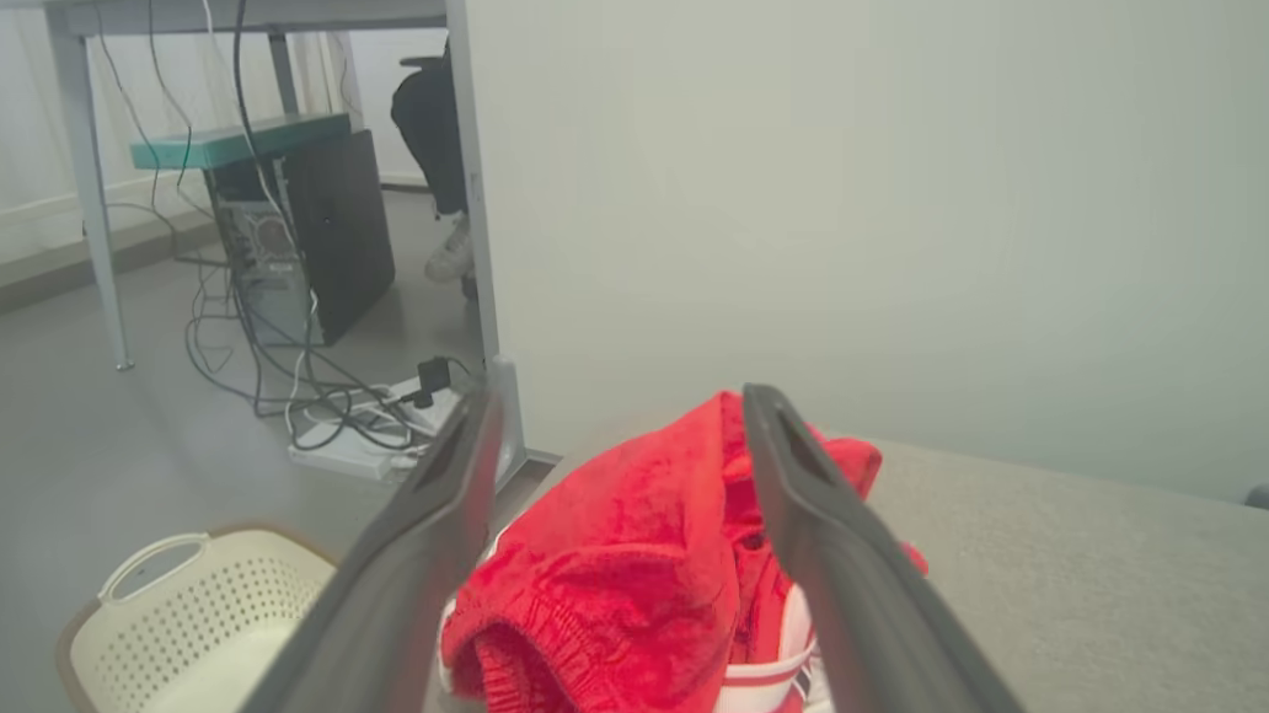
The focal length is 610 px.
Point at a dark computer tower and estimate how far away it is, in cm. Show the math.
Pixel: (330, 196)
Edge pixels: (288, 152), (331, 342)
Apparent size = √((331 - 288)² + (342 - 152)²) = 195 px
Actual size ≈ 46.0 cm
Depth = focal length · actual size / apparent size = 610 · 46.0 / 195 = 143.9 cm
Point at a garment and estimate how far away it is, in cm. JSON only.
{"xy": [625, 626], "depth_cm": 22.5}
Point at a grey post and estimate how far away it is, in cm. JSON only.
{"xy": [68, 46], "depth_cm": 108.2}
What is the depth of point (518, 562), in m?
0.249
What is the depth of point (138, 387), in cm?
133.9
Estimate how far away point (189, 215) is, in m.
2.111
